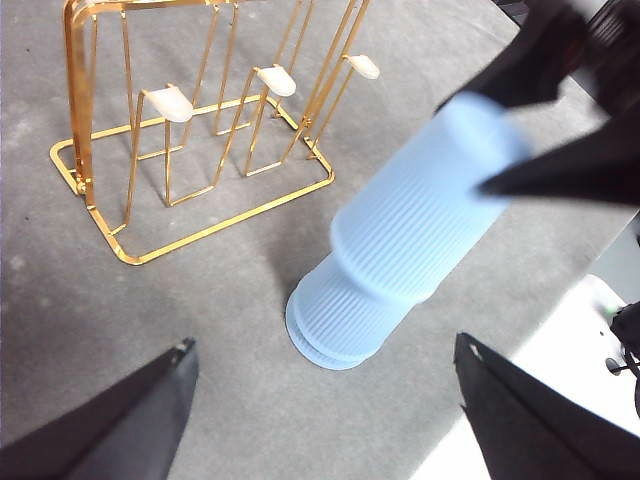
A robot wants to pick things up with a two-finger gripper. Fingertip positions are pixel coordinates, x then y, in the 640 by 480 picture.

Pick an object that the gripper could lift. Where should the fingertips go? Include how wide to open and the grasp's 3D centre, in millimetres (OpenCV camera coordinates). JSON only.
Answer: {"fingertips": [[142, 151], [187, 123]], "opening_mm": 38, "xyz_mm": [-100, -65, 284]}

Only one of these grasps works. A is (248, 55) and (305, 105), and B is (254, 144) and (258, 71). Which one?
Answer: B

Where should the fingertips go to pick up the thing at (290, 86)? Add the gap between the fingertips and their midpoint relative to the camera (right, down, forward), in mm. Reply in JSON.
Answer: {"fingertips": [[217, 72], [304, 140]], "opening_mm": 81, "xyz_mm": [-48, -98, 333]}

